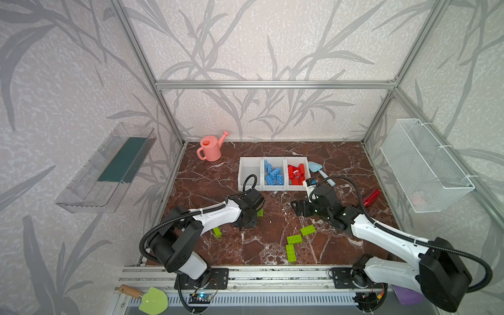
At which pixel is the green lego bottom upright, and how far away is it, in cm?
(292, 255), 79.3 cm
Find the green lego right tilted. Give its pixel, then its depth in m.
(307, 230), 0.868 m
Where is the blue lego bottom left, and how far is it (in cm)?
(271, 180), 102.5 cm
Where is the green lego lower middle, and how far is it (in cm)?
(293, 239), 83.9 cm
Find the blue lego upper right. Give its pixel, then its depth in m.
(279, 179), 0.999 m
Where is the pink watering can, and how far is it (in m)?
(210, 150), 1.067 m
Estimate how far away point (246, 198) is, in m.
0.727
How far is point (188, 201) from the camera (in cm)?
96.6
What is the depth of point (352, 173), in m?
1.074
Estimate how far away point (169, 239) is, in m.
0.462
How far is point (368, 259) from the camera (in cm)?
65.7
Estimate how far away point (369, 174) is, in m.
1.073
